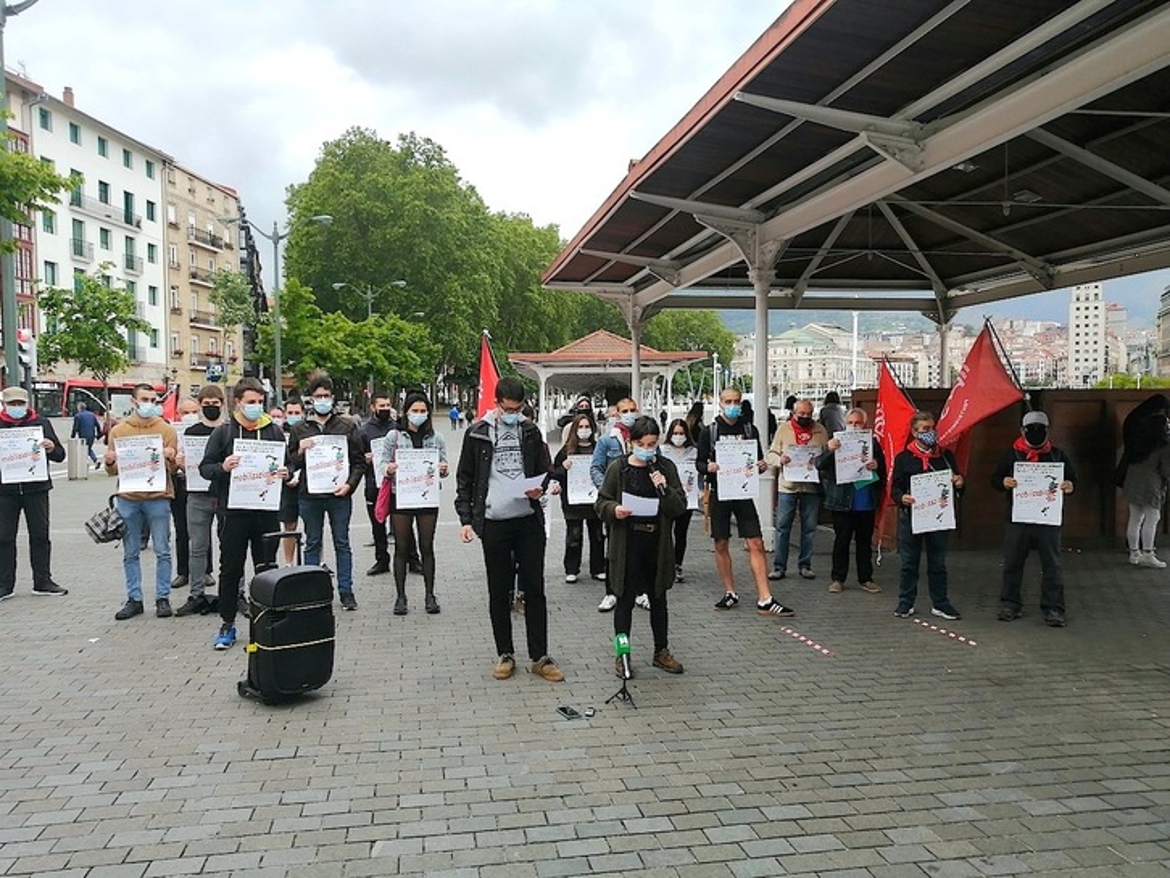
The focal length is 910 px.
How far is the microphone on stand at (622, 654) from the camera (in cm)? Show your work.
Edges: (621, 633), (625, 681)
Real span ~ 30.6 cm
Span in pixels = sqrt((625 - 621)**2 + (681 - 633)**2) = 48 px
Distance = focal length * real span / span in pixels = 910 * 30.6 / 48 = 580.1 cm
